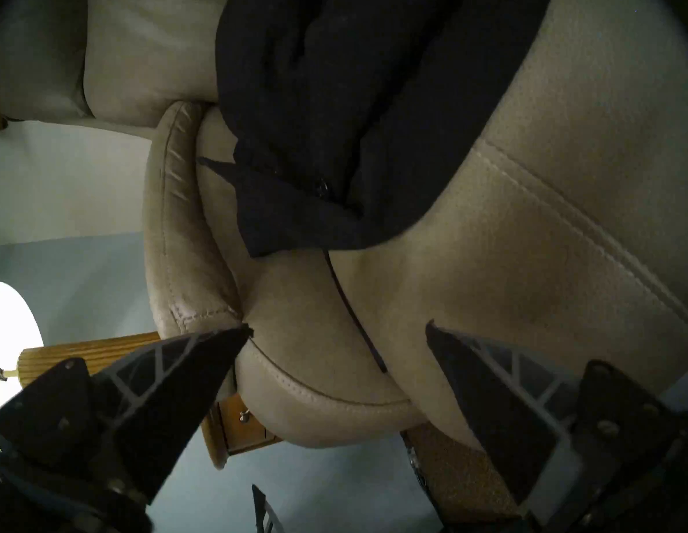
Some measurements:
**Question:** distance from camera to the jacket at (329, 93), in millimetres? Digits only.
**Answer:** 127

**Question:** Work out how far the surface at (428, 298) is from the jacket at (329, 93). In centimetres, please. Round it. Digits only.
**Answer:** 11

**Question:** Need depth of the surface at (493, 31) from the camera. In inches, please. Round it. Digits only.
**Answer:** 3

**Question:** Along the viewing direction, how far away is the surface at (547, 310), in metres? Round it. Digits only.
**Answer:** 0.10

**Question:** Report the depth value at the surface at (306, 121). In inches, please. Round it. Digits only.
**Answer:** 6

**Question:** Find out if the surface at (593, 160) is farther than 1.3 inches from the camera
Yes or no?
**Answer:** yes

